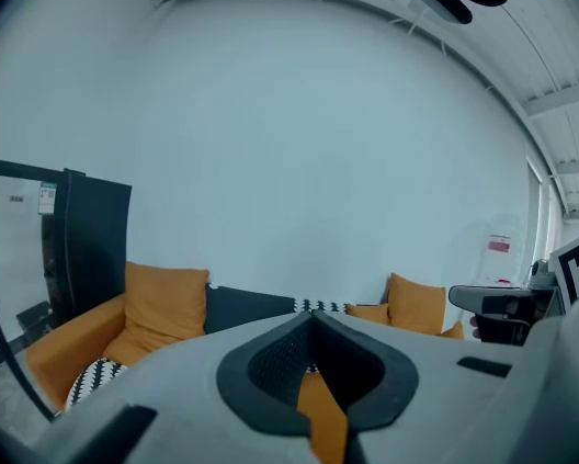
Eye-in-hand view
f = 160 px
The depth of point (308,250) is 70.3 centimetres.
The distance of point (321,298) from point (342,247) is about 25.7 centimetres.
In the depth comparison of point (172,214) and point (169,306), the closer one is point (169,306).
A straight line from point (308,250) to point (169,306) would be 60.6 centimetres long.
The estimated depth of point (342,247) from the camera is 70.5 centimetres.
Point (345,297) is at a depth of 72.6 centimetres.
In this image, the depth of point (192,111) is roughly 63.9 centimetres.
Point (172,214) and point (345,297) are 88.9 centimetres apart.
